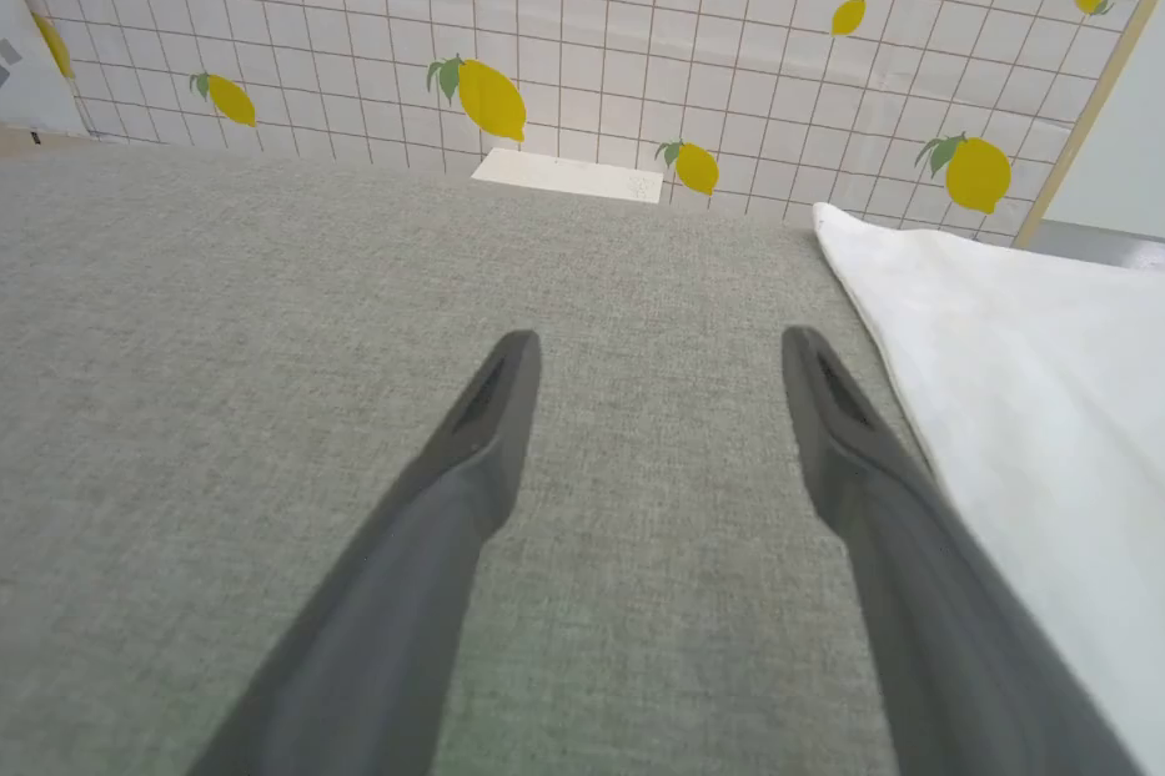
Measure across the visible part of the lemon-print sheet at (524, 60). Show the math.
Actual span ~ 120.1 cm
Edge pixels: (75, 60), (1110, 60)
Span in the image = 1110 - 75 = 1035 px
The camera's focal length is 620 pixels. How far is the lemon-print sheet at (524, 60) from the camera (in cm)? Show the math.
Depth = focal length * actual span / span in the image = 620 * 120.1 / 1035 = 71.9 cm
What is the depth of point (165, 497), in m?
0.121
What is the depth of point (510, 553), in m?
0.118
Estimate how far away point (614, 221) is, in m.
0.240
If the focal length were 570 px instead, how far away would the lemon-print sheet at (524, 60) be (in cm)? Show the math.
Depth = focal length * actual span / span in the image = 570 * 120.1 / 1035 = 66.1 cm
